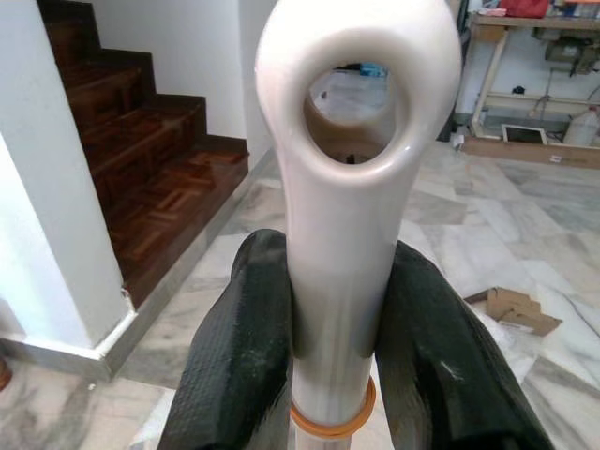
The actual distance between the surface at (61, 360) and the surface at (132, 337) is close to 17.0cm.
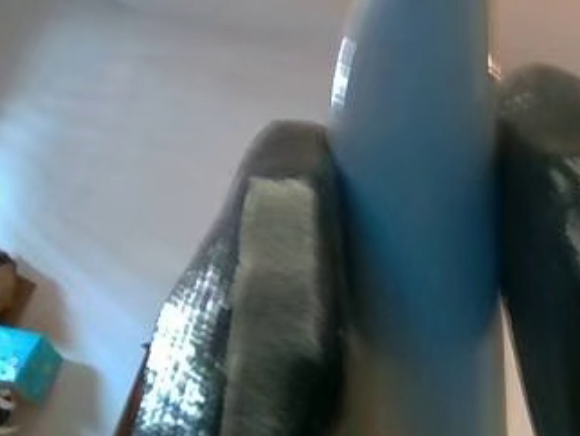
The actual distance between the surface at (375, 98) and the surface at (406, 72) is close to 0.5cm.
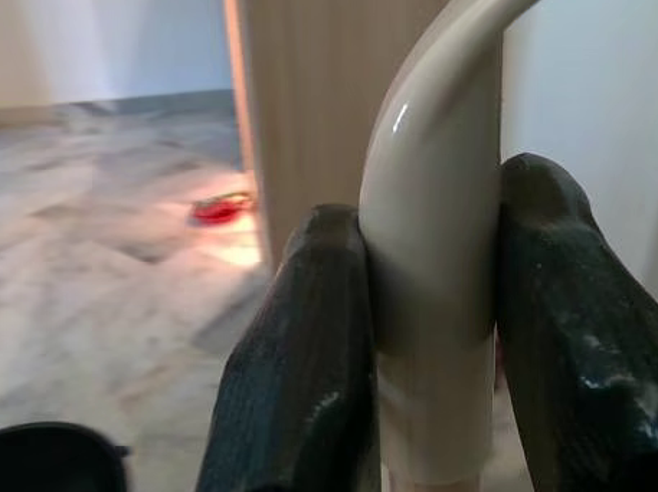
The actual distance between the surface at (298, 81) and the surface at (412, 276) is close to 93.6cm.
